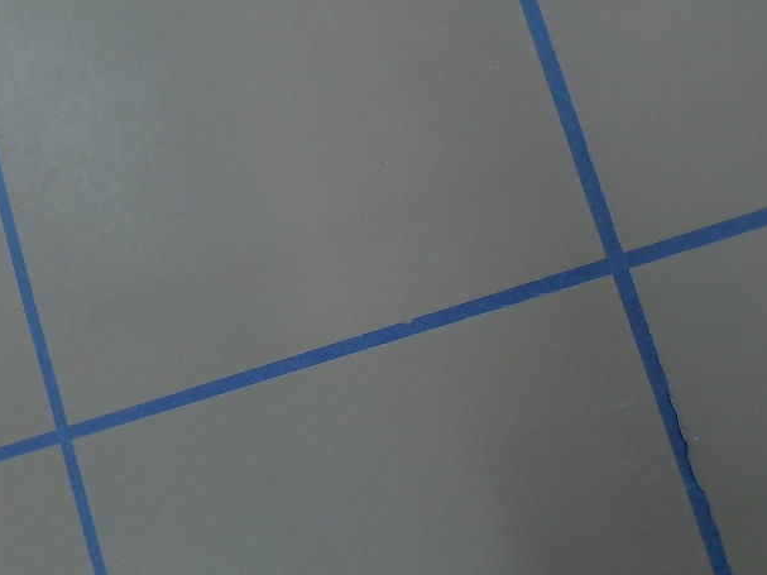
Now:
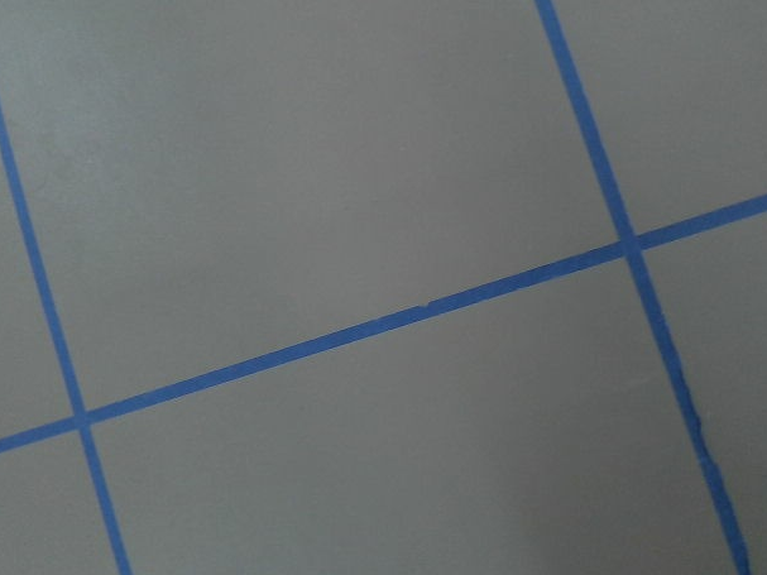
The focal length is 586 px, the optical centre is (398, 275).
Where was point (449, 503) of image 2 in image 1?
[430, 525]
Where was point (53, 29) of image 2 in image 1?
[41, 41]
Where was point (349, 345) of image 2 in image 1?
[330, 362]
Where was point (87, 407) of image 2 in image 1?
[70, 421]
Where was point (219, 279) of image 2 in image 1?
[201, 294]
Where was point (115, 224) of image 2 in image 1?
[99, 236]
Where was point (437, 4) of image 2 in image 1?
[422, 16]
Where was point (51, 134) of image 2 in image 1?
[37, 146]
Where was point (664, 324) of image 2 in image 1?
[651, 345]
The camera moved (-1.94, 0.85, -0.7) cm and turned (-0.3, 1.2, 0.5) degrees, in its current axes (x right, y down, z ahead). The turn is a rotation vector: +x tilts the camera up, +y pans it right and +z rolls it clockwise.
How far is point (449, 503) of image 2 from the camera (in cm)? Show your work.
In image 1: (430, 525)
Lens distortion: small
With the camera's turn undone = (430, 525) rotated by (0.3, -1.2, -0.5) degrees = (420, 521)
Parallax in x = 420 - 449 = -29 px
Pixels from centre = 420 - 398 = 22 px
Depth = (focal length · move right - pixels from centre · move ahead) / parallax = (586 · (-1.94) - 22 · (-0.7)) / (-29) = (-1136.84 - (-15.4)) / (-29) = -1121.44 / (-29) = 38.7 cm
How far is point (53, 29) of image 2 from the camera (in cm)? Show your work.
In image 1: (41, 41)
Lens distortion: small
With the camera's turn undone = (41, 41) rotated by (0.3, -1.2, -0.5) degrees = (21, 38)
Parallax in x = 21 - 53 = -32 px
Pixels from centre = 21 - 398 = -377 px
Depth = (focal length · move right - pixels from centre · move ahead) / parallax = (586 · (-1.94) - (-377) · (-0.7)) / (-32) = (-1136.84 - 263.9) / (-32) = -1400.74 / (-32) = 43.8 cm
